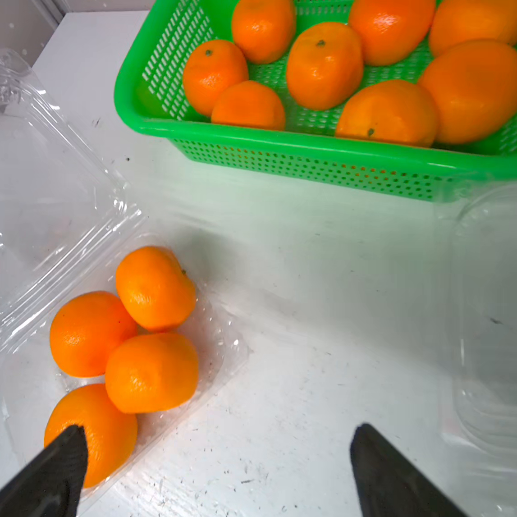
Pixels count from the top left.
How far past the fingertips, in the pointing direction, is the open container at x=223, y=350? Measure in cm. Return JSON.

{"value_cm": 16.2}

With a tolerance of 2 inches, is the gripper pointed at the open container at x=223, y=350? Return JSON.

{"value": false}

